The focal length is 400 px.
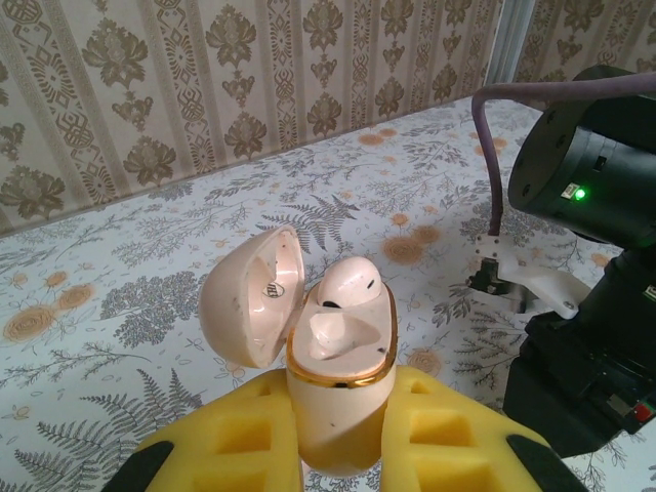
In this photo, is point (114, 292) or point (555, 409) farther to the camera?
point (114, 292)

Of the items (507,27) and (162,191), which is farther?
(507,27)

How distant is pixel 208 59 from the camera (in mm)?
514

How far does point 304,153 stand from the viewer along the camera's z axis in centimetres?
60.7

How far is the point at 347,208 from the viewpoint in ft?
1.632

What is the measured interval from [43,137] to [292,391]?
52.9cm

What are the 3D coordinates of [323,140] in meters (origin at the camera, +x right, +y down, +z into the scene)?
(-0.013, -0.169, 0.637)

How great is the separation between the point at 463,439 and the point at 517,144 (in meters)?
0.661

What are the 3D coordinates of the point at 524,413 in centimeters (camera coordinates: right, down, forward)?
(11.8, 10.3, 24.3)

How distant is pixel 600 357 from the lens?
0.685 ft

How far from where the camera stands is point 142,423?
291mm

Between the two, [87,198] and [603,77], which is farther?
[87,198]

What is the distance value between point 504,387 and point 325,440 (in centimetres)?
28.9

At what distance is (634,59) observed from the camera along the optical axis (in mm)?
641

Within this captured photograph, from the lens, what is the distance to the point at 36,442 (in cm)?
28.1

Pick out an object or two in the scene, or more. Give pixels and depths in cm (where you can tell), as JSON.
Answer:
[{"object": "pale pink charging case", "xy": [338, 436], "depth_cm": 7.3}, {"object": "lid", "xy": [251, 297]}]

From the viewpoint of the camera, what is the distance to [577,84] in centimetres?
14.9

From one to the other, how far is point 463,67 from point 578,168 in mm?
718
